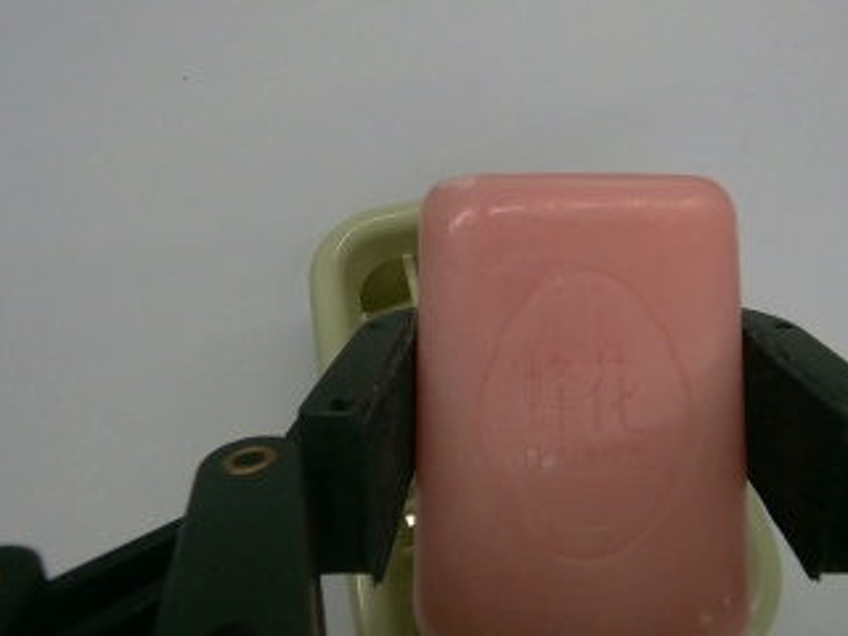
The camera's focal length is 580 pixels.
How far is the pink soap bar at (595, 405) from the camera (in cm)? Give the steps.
True size ~ 4.7 cm
Endpoints: (420, 405), (740, 405)
Size in the image = 740 - 420 = 320 px
Distance = focal length * true size / size in the image = 580 * 4.7 / 320 = 8.5 cm
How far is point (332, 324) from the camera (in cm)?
13.5
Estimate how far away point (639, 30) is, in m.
0.233
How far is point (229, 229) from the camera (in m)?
0.185
